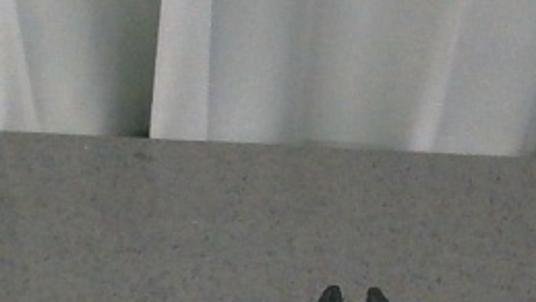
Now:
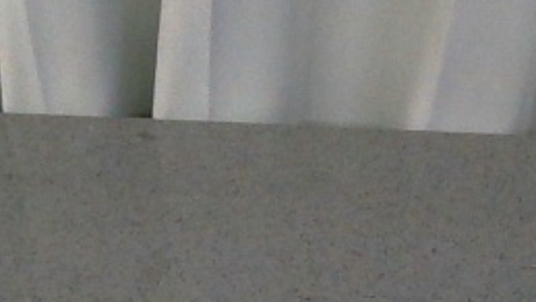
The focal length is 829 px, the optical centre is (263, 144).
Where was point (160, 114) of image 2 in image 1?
[157, 133]
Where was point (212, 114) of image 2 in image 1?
[210, 133]
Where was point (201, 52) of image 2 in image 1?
[200, 71]
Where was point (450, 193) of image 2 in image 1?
[455, 218]
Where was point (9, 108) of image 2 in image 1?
[2, 126]
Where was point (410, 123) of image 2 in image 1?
[414, 143]
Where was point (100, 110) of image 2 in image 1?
[95, 128]
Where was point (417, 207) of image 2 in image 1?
[421, 234]
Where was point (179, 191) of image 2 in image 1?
[176, 215]
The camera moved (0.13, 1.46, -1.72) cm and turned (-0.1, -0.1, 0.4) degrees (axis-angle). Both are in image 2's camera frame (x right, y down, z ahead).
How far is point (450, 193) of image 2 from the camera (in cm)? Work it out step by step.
In image 1: (455, 218)
Lens distortion: small
With the camera's turn undone = (455, 218) rotated by (0.1, 0.1, -0.4) degrees = (457, 215)
Disparity in y = 215 - 193 = 22 px
Pixels from centre = 215 - 144 = 71 px
Depth = (focal length · move down - pixels from centre · move ahead) / disparity = (829 · 1.46 - 71 · (-1.72)) / 22 = (1210.34 - (-122.12)) / 22 = 1332.46 / 22 = 60.6 cm
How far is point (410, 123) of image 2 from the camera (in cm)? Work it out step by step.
In image 1: (414, 143)
Lens distortion: small
With the camera's turn undone = (414, 143) rotated by (0.1, 0.1, -0.4) degrees = (415, 140)
Disparity in y = 140 - 123 = 17 px
Pixels from centre = 140 - 144 = -4 px
Depth = (focal length · move down - pixels from centre · move ahead) / disparity = (829 · 1.46 - (-4) · (-1.72)) / 17 = (1210.34 - 6.88) / 17 = 1203.46 / 17 = 70.8 cm
